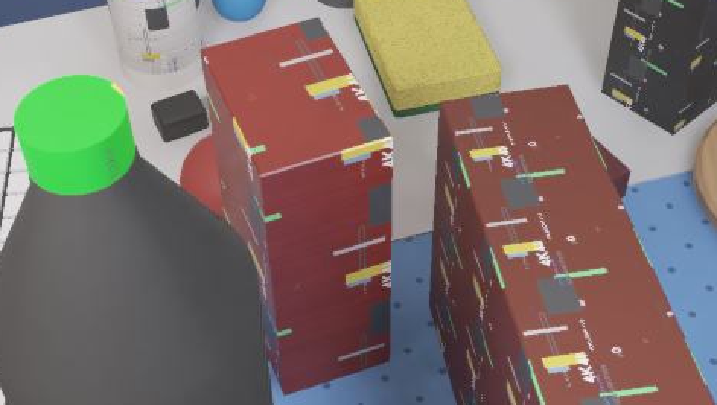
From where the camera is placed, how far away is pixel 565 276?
1.491 feet

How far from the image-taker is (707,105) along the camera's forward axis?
733 millimetres

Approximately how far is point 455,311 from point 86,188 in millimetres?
295

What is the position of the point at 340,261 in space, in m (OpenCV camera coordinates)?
(-0.009, 0.027, 0.533)

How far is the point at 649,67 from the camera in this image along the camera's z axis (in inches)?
27.74

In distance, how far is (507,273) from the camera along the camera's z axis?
456mm

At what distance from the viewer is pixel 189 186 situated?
638 mm

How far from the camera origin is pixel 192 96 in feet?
2.38

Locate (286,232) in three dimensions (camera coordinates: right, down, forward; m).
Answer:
(-0.032, 0.013, 0.504)

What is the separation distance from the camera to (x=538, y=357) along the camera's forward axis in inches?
16.89

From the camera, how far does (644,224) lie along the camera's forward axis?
0.68 meters
